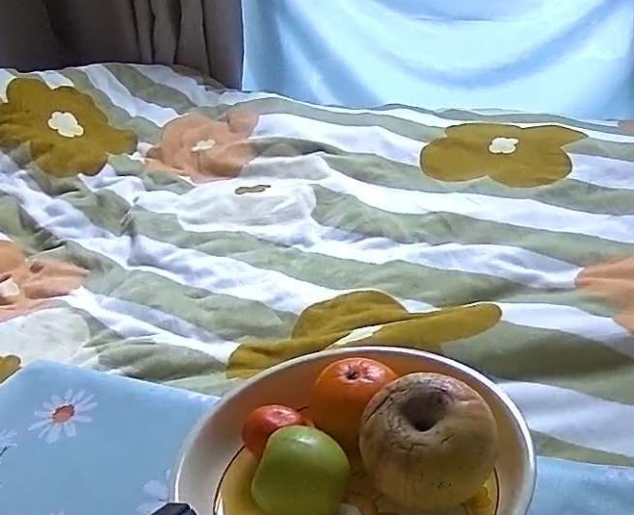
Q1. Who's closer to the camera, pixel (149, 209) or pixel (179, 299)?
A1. pixel (179, 299)

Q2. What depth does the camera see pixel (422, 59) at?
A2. 1.64 m

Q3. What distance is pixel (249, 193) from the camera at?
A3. 1.20 m

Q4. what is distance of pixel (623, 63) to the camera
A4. 1.47 m

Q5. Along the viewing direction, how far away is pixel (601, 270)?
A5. 0.87 m

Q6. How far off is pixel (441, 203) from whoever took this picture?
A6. 1.07 m

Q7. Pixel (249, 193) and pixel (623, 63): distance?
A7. 0.90 m

